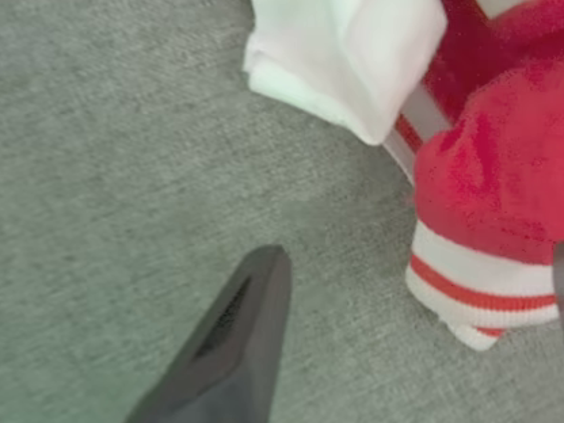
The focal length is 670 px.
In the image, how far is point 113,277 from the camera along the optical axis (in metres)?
0.154

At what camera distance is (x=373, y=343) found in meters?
0.157

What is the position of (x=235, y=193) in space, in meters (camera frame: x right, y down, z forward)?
(-0.010, -0.005, 0.156)

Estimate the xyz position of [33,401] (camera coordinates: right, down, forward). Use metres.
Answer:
(-0.049, 0.038, 0.152)

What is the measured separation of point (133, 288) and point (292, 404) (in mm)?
43

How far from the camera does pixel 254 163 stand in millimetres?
156

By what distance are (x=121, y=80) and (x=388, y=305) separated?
79mm

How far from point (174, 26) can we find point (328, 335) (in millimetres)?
79

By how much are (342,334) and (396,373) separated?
0.016 metres

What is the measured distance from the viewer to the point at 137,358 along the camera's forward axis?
153 mm

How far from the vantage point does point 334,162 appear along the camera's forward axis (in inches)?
6.19

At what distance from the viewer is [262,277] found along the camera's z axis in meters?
0.098

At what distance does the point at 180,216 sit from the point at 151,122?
2.2 cm

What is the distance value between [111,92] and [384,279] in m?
0.074

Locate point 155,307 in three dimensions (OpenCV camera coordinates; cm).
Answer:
(-2.6, 2.0, 15.4)

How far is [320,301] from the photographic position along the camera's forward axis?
0.512ft

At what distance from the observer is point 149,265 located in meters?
0.154

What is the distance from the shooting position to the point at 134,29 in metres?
0.157
